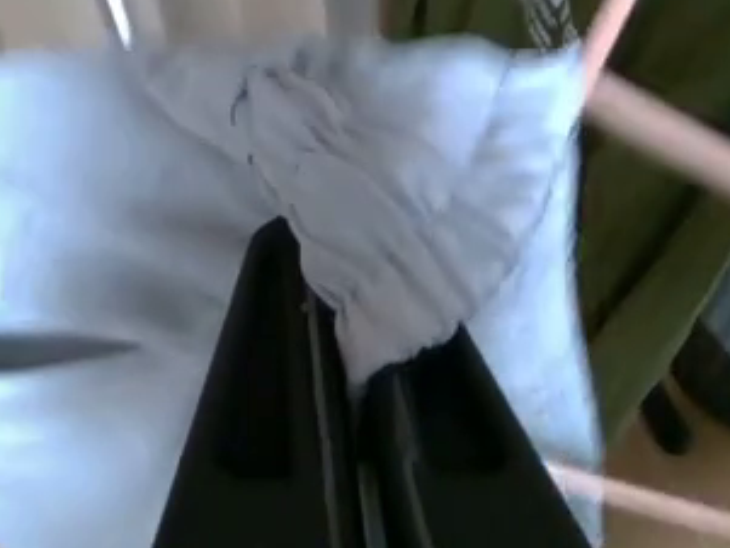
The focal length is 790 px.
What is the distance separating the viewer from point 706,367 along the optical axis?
118.6 cm

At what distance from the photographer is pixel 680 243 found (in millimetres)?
587

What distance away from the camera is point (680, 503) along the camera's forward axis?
3.759ft

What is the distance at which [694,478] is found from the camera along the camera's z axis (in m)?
1.17
